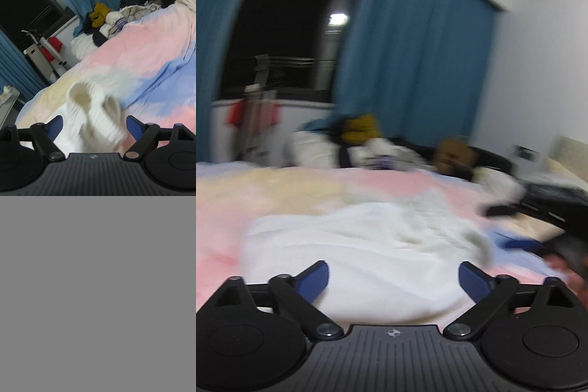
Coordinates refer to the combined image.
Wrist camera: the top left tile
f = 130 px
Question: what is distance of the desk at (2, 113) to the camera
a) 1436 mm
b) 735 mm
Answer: a

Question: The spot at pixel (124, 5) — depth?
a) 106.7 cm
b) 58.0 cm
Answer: a

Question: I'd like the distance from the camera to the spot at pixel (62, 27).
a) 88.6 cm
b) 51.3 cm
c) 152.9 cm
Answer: c

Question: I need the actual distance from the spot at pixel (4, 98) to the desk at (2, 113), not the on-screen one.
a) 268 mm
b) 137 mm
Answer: a

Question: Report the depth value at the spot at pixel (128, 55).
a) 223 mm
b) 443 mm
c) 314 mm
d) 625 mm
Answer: b

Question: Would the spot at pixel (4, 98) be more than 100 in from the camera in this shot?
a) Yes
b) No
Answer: b

